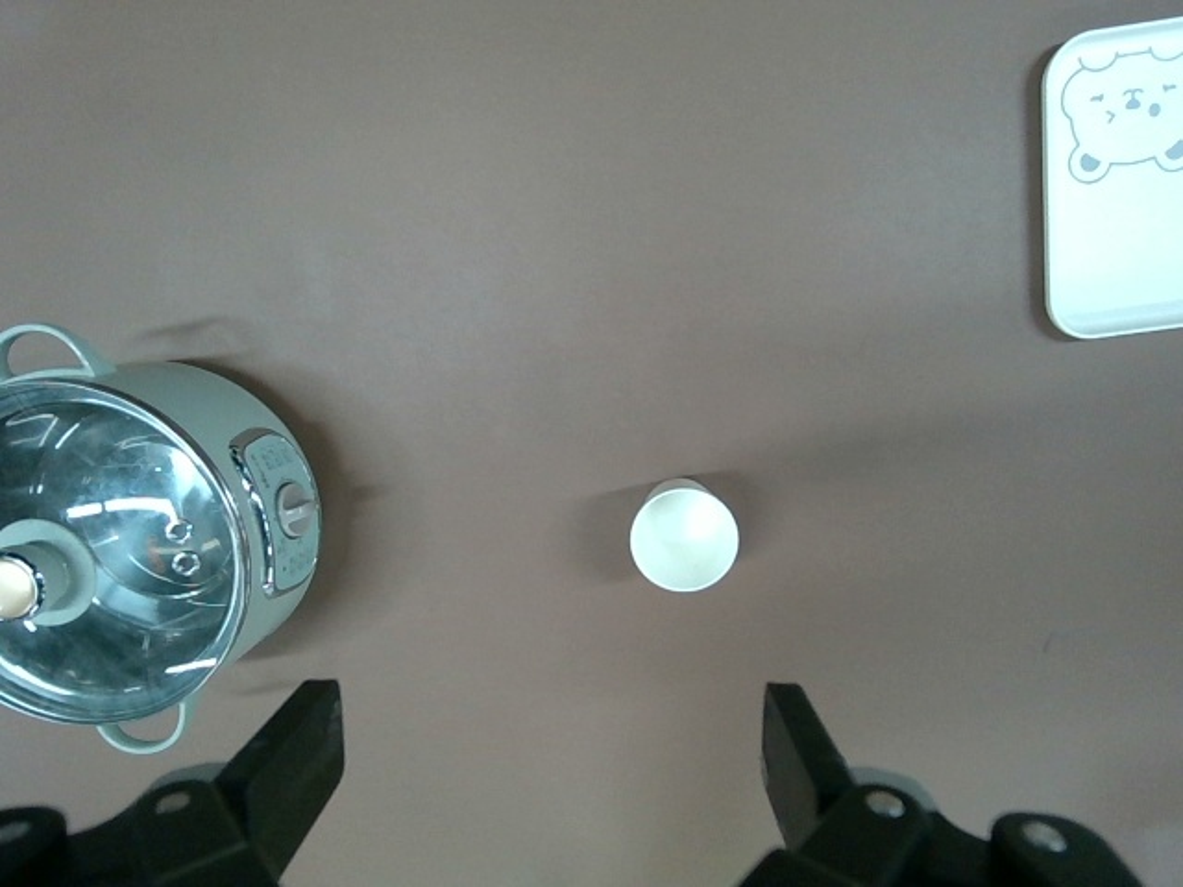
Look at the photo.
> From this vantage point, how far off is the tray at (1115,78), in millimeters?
526 millimeters.
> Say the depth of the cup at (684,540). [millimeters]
521 millimeters.
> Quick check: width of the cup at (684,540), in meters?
0.075 meters.
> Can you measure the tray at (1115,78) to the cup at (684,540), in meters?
0.467 meters.
